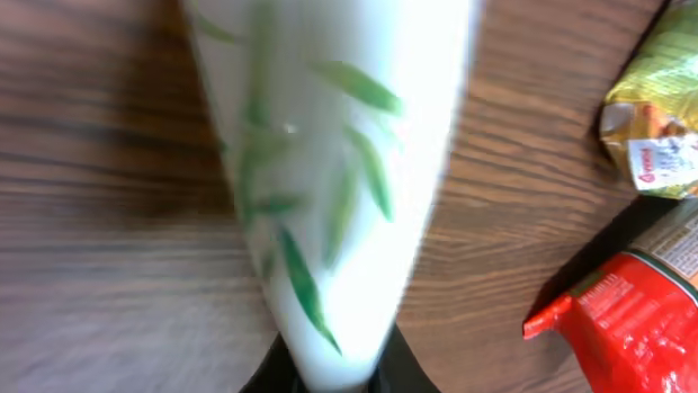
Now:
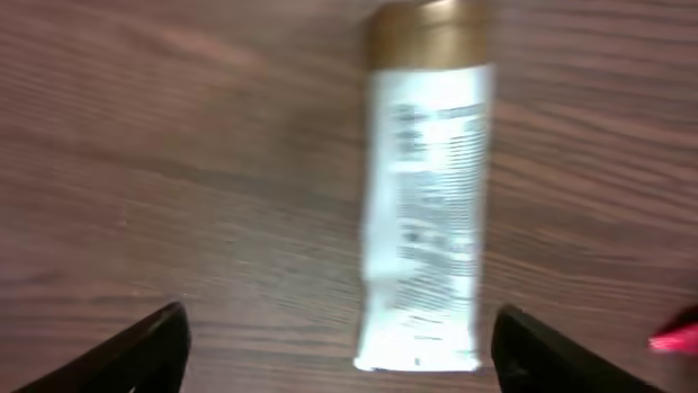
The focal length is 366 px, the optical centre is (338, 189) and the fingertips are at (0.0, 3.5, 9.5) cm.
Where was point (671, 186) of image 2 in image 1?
[523, 155]
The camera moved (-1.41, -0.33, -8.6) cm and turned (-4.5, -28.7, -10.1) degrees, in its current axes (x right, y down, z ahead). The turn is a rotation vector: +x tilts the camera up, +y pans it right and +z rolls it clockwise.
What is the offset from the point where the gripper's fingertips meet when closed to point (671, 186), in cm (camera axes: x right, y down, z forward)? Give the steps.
Same point in image 1: (523, 155)
Lens distortion: small
Without the rotation = (523, 155) rotated by (4.5, 28.7, 10.1) degrees = (884, 172)
Disparity in x = 884 − 671 = 213 px
Pixels from centre = 884 − 338 = 546 px
Depth = (focal length × move right − pixels from centre × move ahead) ÷ disparity = (366 × (-1.41) − 546 × (-8.6)) ÷ 213 = (-516.06 − (-4695.6)) ÷ 213 = 4179.54 ÷ 213 = 19.6 cm
Right of the camera ≈ 18.0 cm
Down from the camera ≈ -0.2 cm
Offset = (right, down, depth) − fingertips = (18.0, -0.2, 19.6) − (0.0, 3.5, 9.5) = (18.0, -3.7, 10.1) cm
Between the fingers? no
